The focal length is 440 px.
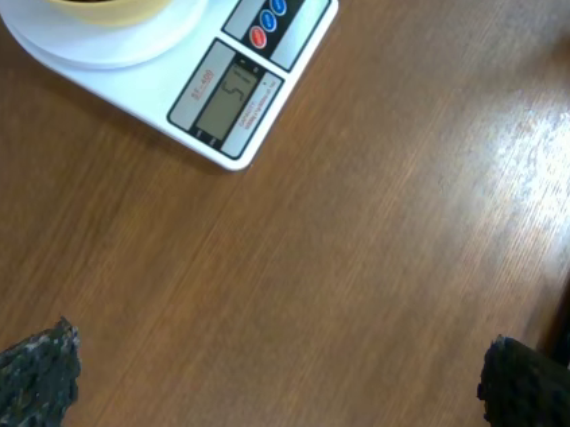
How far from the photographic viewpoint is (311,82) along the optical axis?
1.061 feet

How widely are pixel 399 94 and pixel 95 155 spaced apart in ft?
0.741

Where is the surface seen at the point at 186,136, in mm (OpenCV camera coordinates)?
(-66, -51, 291)

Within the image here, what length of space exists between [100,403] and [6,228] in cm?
13.3

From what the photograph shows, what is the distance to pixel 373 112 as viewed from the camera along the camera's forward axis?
0.325 metres

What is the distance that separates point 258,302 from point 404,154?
0.152 metres

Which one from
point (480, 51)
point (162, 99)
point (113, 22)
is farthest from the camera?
point (480, 51)

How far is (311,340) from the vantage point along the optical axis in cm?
30.4

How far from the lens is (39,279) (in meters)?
0.293

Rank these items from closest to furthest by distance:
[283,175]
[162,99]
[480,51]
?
[162,99] < [283,175] < [480,51]

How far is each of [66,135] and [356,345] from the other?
0.250 meters

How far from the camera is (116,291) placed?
0.296m

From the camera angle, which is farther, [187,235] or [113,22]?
[187,235]

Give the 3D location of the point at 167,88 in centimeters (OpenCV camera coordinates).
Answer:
(-7.8, -8.4, 29.0)

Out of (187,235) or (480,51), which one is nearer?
(187,235)

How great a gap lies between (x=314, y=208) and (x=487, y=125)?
0.490 ft

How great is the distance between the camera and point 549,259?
1.069 ft

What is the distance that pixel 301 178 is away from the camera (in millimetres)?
315

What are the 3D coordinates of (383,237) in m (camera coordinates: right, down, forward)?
(0.071, 0.017, 0.316)

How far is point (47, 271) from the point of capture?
29.4 centimetres

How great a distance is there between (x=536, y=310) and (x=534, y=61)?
0.194 meters

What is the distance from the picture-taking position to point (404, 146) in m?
0.325

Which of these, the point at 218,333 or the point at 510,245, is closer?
the point at 218,333
